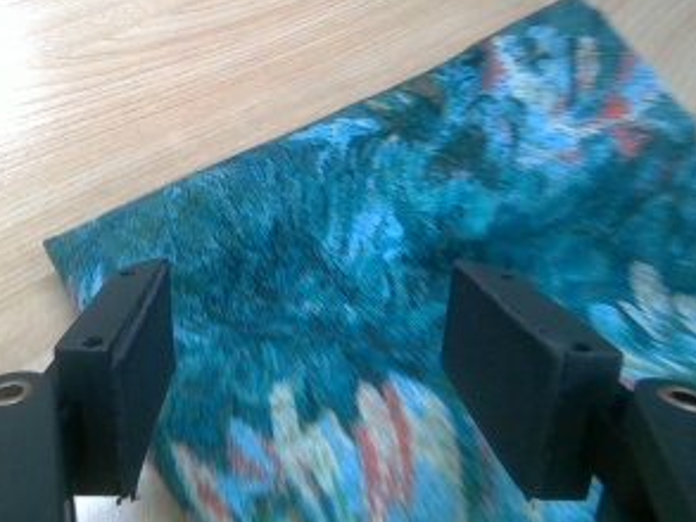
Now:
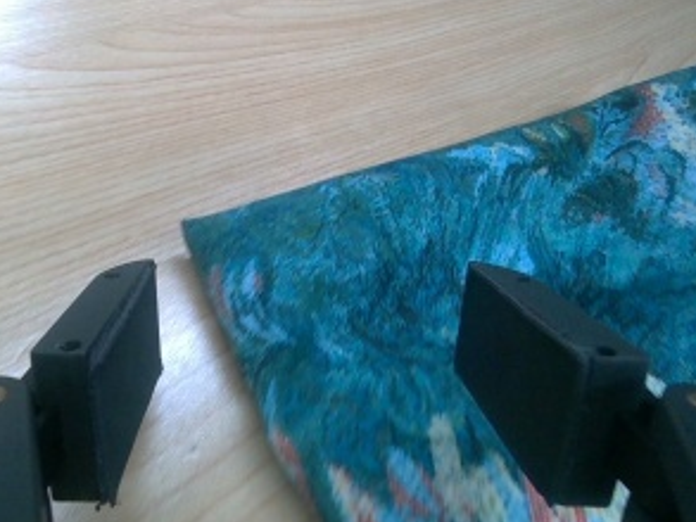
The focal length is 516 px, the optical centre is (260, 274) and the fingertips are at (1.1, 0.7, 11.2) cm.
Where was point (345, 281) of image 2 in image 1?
[190, 272]
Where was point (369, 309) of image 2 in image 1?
[224, 295]
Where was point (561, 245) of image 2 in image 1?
[425, 205]
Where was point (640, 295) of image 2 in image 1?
[503, 242]
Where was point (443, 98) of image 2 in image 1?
[322, 83]
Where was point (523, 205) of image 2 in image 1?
[380, 173]
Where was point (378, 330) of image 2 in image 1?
[237, 313]
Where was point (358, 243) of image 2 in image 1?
[198, 235]
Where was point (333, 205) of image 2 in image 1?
[174, 204]
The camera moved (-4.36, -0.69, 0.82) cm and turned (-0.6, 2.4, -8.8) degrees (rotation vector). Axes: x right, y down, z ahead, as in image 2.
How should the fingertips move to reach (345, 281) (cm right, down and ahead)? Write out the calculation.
In image 1: (190, 272)
Lens distortion: small
Without the rotation = (190, 272) rotated by (0.6, -2.4, 8.8) degrees = (169, 254)
Disparity in x = 169 - 345 = -176 px
Pixels from centre = 169 - 260 = -91 px
Depth = (focal length * move right - pixels from centre * move ahead) / disparity = (516 * (-4.36) - (-91) * 0.82) / (-176) = (-2249.76 - (-74.62)) / (-176) = -2175.14 / (-176) = 12.4 cm
Right of the camera = (x - centre x) * depth / focal length = (345 - 260) * 12.4 / 516 = 2.0 cm
Down from the camera = (y - centre y) * depth / focal length = (281 - 274) * 12.4 / 516 = 0.2 cm
From the fingertips = (right, down, depth) - fingertips = (2.0, 0.2, 12.4) - (1.1, 0.7, 11.2) = (0.9, -0.5, 1.2) cm
Would the fingertips close on that exact spot? maybe
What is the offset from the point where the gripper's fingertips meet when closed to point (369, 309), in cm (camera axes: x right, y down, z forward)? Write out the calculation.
In image 1: (224, 295)
Lens distortion: small
Without the rotation = (224, 295) rotated by (0.6, -2.4, 8.8) degrees = (200, 282)
Disparity in x = 200 - 369 = -169 px
Pixels from centre = 200 - 260 = -60 px
Depth = (focal length * move right - pixels from centre * move ahead) / disparity = (516 * (-4.36) - (-60) * 0.82) / (-169) = (-2249.76 - (-49.2)) / (-169) = -2200.56 / (-169) = 13.0 cm
Right of the camera = (x - centre x) * depth / focal length = (369 - 260) * 13.0 / 516 = 2.7 cm
Down from the camera = (y - centre y) * depth / focal length = (309 - 274) * 13.0 / 516 = 0.9 cm
From the fingertips = (right, down, depth) - fingertips = (2.7, 0.9, 13.0) - (1.1, 0.7, 11.2) = (1.6, 0.2, 1.8) cm
Would the fingertips close on that exact spot? no
